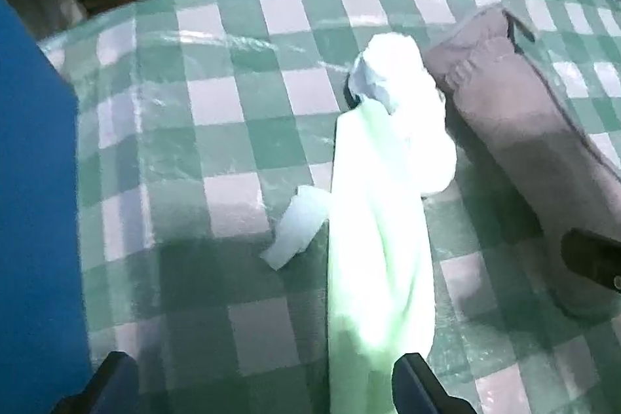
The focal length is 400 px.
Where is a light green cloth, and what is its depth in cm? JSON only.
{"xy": [380, 266], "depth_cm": 19.7}
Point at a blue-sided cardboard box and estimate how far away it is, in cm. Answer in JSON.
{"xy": [4, 227], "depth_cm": 13.2}
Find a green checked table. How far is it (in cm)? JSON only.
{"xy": [226, 116], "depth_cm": 22.5}
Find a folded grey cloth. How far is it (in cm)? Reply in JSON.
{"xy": [534, 149], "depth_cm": 18.7}
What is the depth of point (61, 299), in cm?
17.0
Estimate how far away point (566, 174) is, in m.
0.191
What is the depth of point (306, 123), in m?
0.229
